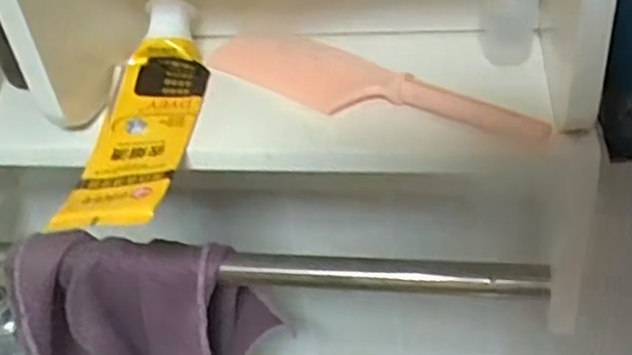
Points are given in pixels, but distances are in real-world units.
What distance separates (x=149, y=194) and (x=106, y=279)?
132 millimetres

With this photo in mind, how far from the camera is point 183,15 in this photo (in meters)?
0.371

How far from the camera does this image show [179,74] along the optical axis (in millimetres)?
365

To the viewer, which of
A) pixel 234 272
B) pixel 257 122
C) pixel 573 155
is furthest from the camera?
pixel 234 272

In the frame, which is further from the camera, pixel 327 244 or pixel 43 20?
pixel 327 244

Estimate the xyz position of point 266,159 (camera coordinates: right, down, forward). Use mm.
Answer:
(-23, -9, 313)

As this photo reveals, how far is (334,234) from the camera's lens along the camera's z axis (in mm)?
503

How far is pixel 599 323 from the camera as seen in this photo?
51.9cm

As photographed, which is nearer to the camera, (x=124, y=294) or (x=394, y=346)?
(x=124, y=294)

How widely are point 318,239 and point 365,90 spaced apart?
0.669 feet

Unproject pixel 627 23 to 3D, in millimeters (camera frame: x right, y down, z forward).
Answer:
(123, -61, 263)

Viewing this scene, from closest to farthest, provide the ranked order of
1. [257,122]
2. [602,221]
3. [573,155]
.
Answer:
[573,155] → [257,122] → [602,221]

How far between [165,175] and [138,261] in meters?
0.107

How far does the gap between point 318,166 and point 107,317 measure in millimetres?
187

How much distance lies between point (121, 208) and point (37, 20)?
5.08 inches

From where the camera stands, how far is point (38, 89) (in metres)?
0.313

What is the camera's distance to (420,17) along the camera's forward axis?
367 mm

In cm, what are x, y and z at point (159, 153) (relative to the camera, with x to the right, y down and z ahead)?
(-7.3, -1.2, 31.7)

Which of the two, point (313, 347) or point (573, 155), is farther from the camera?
point (313, 347)

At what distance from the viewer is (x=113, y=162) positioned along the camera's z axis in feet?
1.036

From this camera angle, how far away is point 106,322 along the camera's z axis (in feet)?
1.367

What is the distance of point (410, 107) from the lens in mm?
318

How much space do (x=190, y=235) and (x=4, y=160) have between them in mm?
191
